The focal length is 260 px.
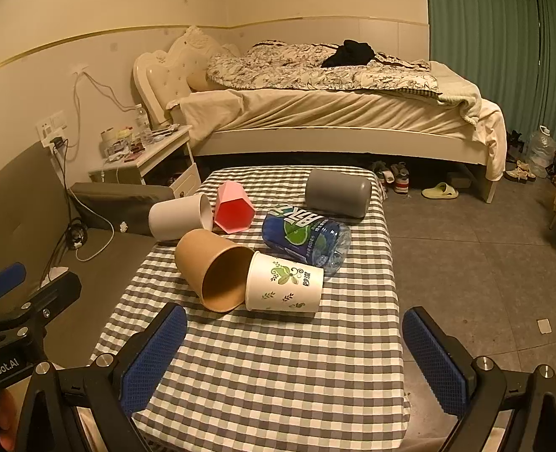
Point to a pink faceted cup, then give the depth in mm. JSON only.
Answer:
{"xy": [234, 207], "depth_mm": 412}

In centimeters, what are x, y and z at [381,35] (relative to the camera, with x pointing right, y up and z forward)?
(98.1, 189.5, 190.4)

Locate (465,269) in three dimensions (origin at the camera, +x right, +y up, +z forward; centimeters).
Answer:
(79.5, -18.6, 88.5)

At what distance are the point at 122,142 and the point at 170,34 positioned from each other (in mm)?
1056

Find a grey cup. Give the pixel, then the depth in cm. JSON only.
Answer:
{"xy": [338, 192], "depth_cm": 40.5}

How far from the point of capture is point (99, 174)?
101.6cm

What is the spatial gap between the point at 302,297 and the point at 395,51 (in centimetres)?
273.6

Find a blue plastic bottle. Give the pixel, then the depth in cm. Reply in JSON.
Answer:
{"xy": [307, 237], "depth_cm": 31.8}

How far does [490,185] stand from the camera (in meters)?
1.14

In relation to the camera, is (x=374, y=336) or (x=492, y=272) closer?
(x=374, y=336)

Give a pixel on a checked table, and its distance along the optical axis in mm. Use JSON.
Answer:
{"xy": [279, 369], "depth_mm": 246}

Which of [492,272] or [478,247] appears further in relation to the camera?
[478,247]

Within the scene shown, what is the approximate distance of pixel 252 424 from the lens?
7.83 inches

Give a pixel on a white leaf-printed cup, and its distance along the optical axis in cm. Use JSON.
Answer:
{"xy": [285, 283], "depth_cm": 27.1}

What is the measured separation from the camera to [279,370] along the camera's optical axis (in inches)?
9.64

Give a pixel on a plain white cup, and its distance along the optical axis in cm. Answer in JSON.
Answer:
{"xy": [180, 218], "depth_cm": 39.9}

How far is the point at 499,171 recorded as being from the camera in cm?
102.8

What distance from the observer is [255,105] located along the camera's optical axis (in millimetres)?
1254

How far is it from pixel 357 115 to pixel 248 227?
3.318 ft

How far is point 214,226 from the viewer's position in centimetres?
45.2

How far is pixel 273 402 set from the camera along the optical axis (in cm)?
21.6

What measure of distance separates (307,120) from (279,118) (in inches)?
5.69

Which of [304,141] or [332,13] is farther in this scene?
[332,13]
